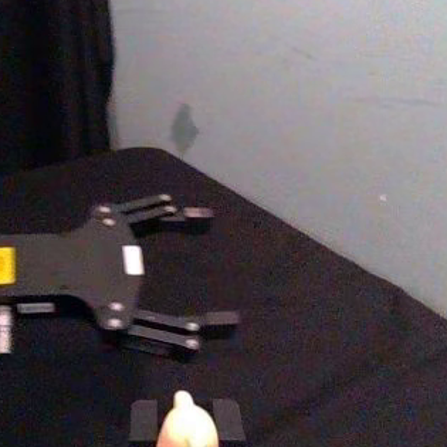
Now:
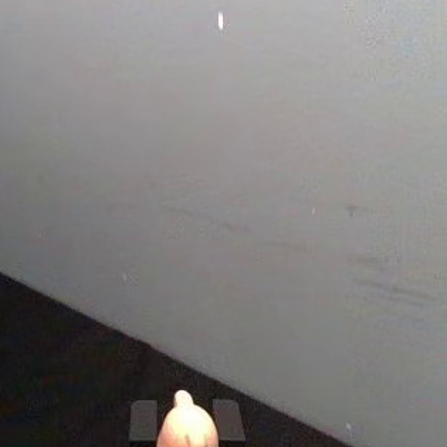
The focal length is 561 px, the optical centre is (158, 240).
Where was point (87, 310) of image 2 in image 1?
[313, 232]
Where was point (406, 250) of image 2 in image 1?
out of view
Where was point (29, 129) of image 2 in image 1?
out of view
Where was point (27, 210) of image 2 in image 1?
[254, 101]
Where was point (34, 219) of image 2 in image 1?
[262, 112]
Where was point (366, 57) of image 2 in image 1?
out of view
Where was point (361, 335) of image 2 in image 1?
out of view
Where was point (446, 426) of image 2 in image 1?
out of view
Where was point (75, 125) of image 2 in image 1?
out of view
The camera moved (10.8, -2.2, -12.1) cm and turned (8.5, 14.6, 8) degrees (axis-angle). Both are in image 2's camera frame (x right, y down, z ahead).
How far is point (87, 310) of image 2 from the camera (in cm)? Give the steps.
Same point in image 1: (313, 232)
Lens distortion: small
With the camera's turn undone = (313, 232) rotated by (-8.5, -14.6, -8) degrees = (170, 304)
Shift in x = 170 − 87 = 83 px
Pixels from centre = 170 − 158 = 12 px
Depth = (focal length × move right − pixels from centre × move ahead) / shift = (561 × 10.8 − 12 × (-12.1)) / 83 = (6058.8 − (-145.2)) / 83 = 6204 / 83 = 74.7 cm
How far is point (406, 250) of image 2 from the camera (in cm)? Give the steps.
Same point in image 1: out of view, so can't triangulate
Estimated depth ≈ 41.6 cm
